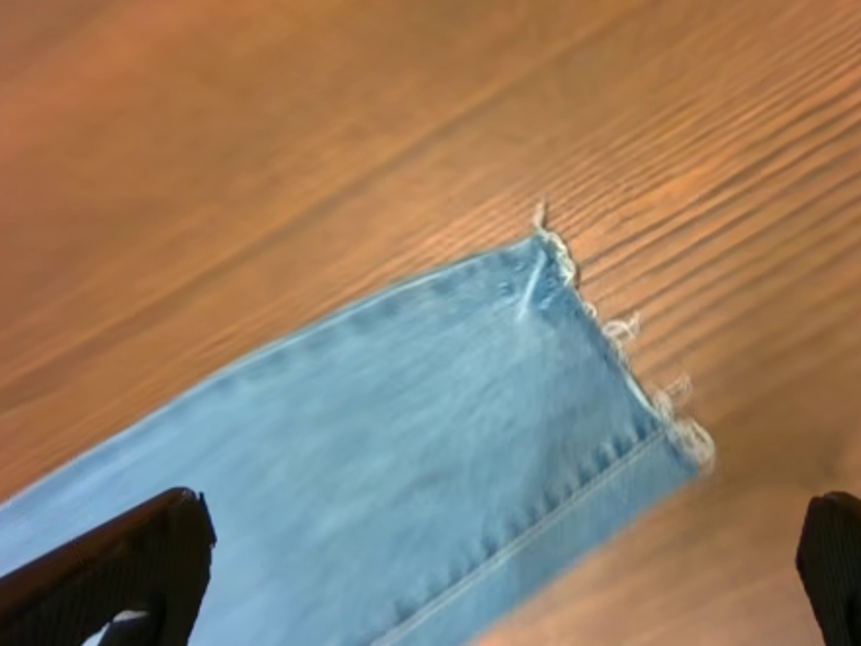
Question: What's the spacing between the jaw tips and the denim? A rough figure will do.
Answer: 7 inches

